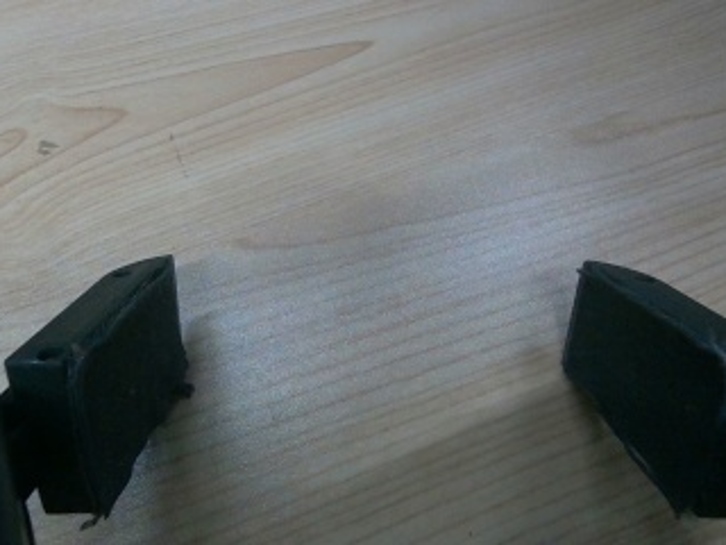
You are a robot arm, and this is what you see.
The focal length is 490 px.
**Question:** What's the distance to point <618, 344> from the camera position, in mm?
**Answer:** around 91 millimetres

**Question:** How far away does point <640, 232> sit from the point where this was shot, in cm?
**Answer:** around 12.3 centimetres

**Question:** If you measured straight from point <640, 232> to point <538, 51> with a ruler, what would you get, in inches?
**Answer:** around 2.6 inches

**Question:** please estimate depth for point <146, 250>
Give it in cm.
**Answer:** around 11.3 centimetres

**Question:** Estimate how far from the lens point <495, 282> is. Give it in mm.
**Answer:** around 115 millimetres

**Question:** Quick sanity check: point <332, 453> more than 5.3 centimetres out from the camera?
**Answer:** yes

